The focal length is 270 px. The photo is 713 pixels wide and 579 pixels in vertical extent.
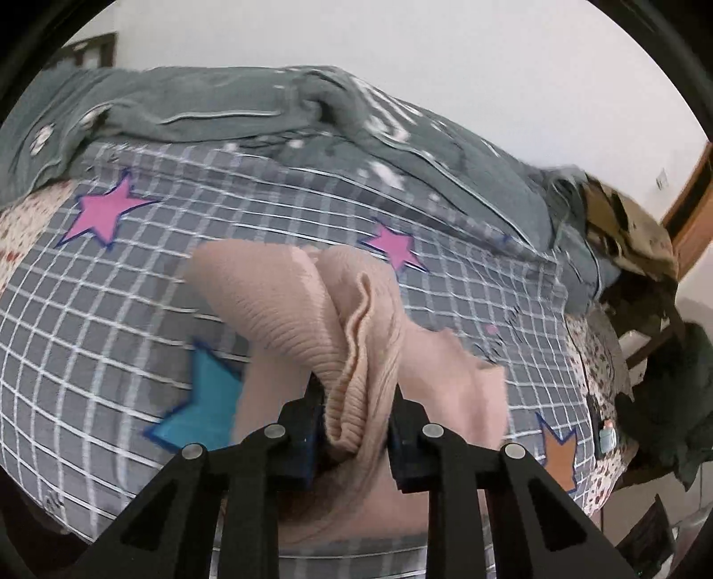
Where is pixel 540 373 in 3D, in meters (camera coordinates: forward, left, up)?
(0.378, -0.321, -0.109)

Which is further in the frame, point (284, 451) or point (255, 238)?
point (255, 238)

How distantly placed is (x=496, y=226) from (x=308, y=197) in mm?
361

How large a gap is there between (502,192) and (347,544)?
2.089 ft

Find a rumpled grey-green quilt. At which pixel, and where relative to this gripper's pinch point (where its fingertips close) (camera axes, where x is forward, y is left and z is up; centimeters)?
[214, 112], offset (19.5, 23.0, 36.5)

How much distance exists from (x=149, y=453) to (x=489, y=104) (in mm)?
1012

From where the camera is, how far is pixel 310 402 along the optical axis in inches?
3.72

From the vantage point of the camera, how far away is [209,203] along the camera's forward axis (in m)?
0.351

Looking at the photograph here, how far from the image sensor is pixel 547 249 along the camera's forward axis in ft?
1.676

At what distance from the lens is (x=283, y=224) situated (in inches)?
14.82

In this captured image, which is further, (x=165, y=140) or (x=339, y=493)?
(x=165, y=140)

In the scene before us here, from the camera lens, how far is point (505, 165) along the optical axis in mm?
572

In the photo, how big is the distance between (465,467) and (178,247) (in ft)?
1.166

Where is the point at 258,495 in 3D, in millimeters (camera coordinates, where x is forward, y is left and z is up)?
(52, 22, -45)

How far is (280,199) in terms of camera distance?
0.410m

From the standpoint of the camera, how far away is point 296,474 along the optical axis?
0.209 feet

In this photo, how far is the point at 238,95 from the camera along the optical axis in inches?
13.49

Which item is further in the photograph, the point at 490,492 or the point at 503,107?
the point at 503,107

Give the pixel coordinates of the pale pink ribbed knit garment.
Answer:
(285, 290)
